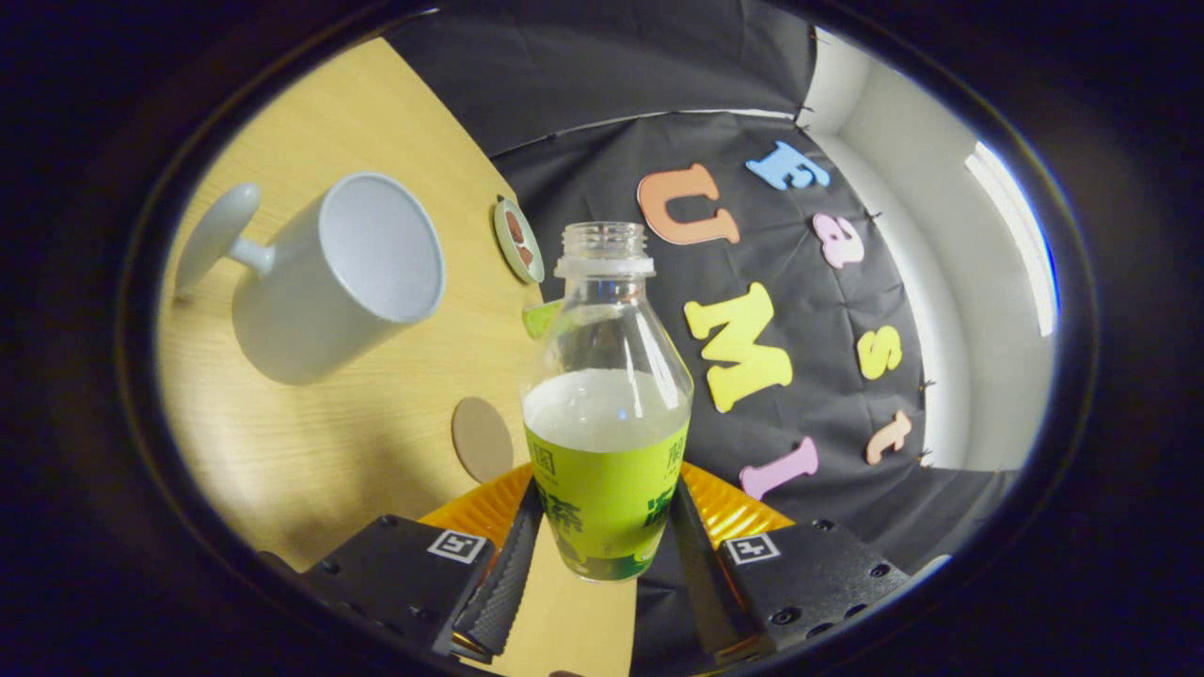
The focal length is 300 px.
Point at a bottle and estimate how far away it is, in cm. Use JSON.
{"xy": [608, 384], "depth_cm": 8.8}
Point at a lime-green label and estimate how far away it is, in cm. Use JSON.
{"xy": [604, 490], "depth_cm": 9.0}
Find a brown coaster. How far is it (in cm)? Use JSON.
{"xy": [478, 426], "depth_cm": 27.5}
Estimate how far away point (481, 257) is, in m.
0.424
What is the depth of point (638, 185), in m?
0.786
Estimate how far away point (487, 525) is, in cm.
7.9
